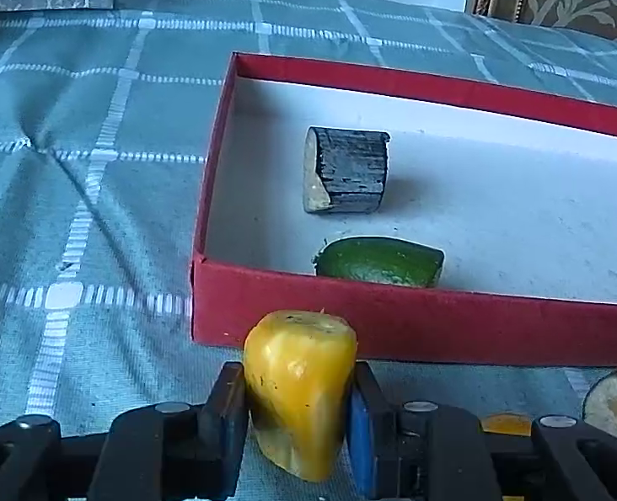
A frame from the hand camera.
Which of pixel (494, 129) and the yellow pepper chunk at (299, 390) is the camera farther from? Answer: It's pixel (494, 129).
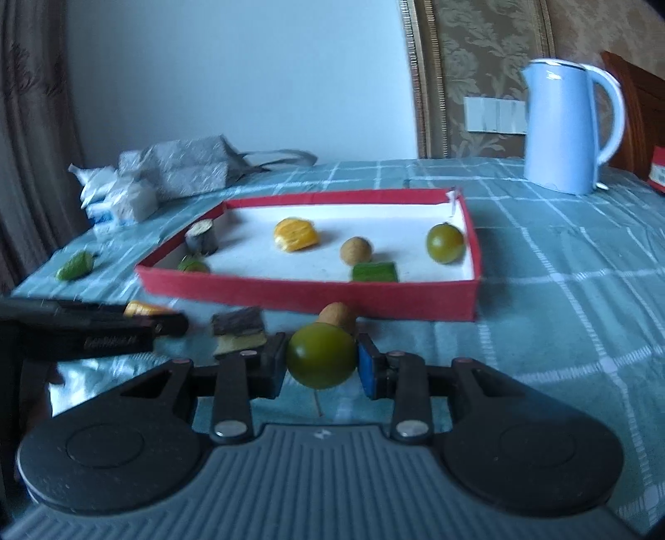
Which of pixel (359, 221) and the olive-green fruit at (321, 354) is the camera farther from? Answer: It's pixel (359, 221).
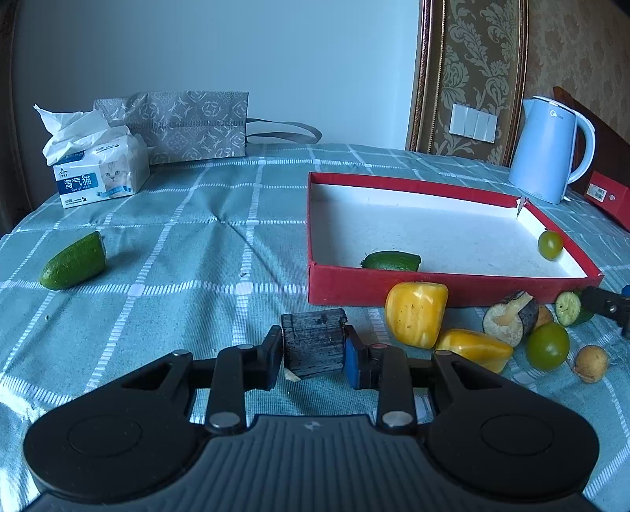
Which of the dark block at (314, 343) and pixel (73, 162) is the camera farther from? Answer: It's pixel (73, 162).
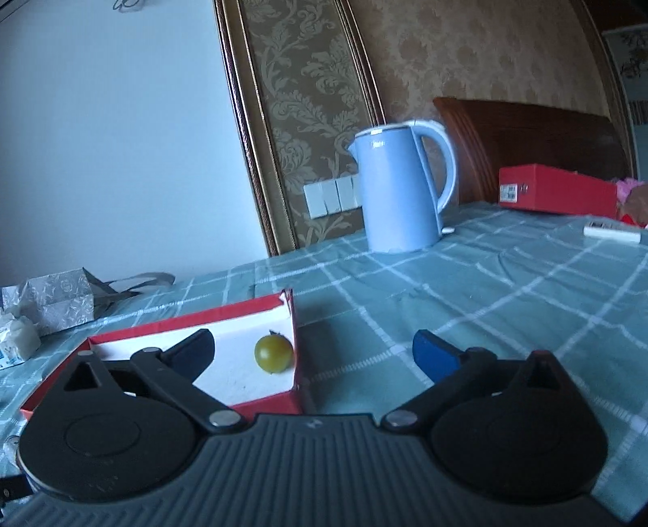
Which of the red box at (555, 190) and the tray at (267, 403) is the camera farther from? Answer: It's the red box.
